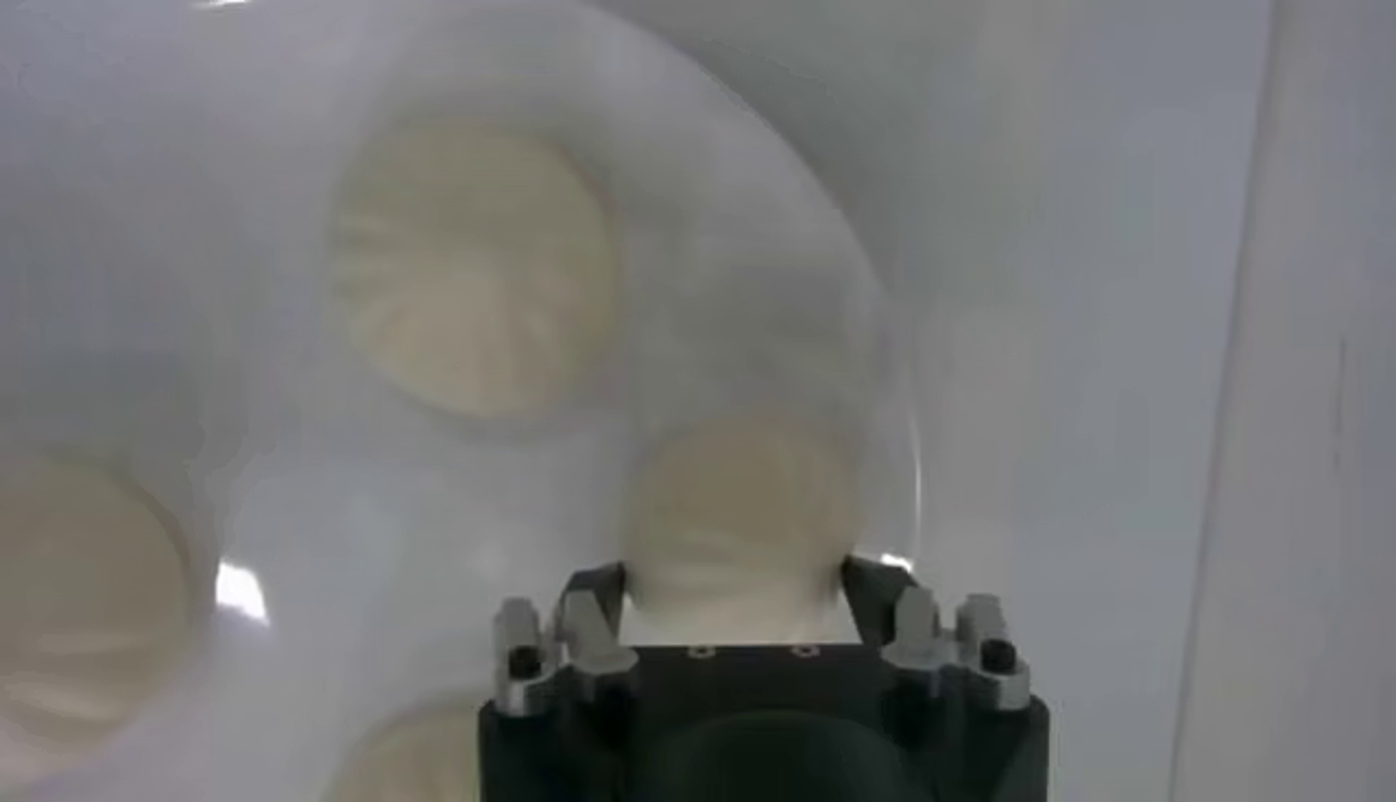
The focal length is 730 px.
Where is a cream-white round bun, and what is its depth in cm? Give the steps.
Location: (472, 240)
Edge pixels: (474, 123), (474, 415)
Size in pixels = 415 − 123 = 292 px
True size ≈ 8.5 cm
Distance from the camera = focal length × true size / size in pixels = 730 × 8.5 / 292 = 21.2 cm
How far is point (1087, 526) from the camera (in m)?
0.314
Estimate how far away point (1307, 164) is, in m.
0.321
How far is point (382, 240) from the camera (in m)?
0.212
